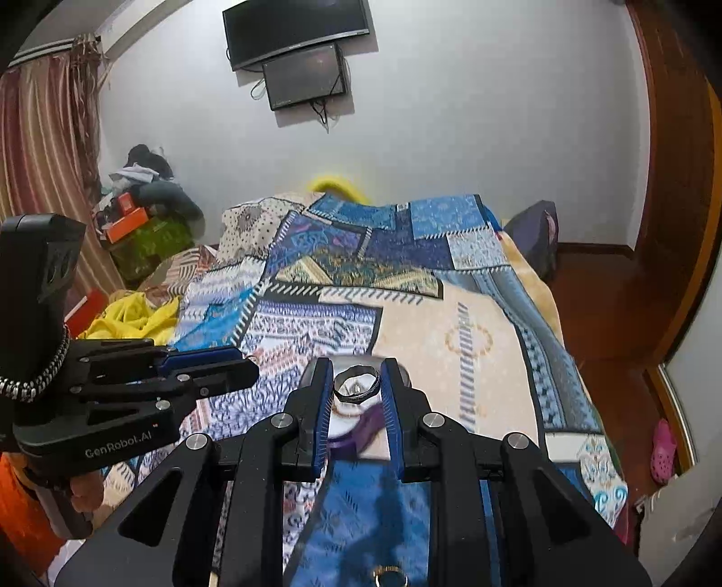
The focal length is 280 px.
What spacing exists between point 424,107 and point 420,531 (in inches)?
57.73

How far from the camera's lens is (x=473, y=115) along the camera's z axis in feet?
3.450

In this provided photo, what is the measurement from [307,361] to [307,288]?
11.4 cm

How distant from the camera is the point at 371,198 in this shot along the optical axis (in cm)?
142.3

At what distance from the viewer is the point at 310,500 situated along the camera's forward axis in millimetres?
168

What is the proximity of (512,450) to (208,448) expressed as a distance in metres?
0.084

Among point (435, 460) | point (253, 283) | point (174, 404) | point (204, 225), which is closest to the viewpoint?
point (435, 460)

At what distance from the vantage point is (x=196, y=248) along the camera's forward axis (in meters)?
1.079

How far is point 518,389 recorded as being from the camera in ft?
0.699

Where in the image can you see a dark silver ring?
[356, 384]

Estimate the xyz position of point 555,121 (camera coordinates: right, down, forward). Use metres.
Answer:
(1.067, -0.927, 0.937)

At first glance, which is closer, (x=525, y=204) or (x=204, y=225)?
(x=525, y=204)

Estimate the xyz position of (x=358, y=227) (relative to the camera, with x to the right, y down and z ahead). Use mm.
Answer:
(17, -193, 742)

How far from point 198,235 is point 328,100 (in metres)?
1.237

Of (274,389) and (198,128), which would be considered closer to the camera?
(274,389)

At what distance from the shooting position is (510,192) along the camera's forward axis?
1250mm

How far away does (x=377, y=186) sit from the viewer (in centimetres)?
137.7

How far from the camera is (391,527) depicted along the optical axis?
13.8 cm
